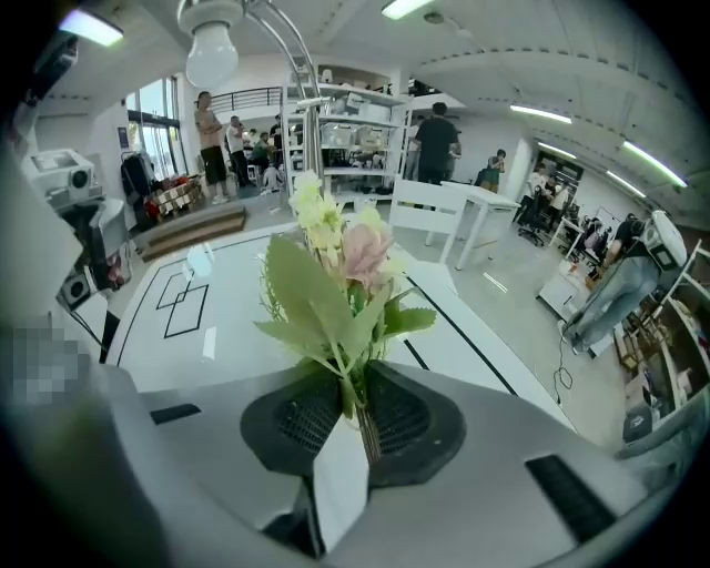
Measured from the camera, the spot at (399, 137) is 2.56 m away.
Measured from the camera, the closer of the spot at (383, 195) and the spot at (275, 211) is the spot at (275, 211).
With the spot at (473, 235) set to zero depth, the spot at (259, 144) sits at 2.08 m.
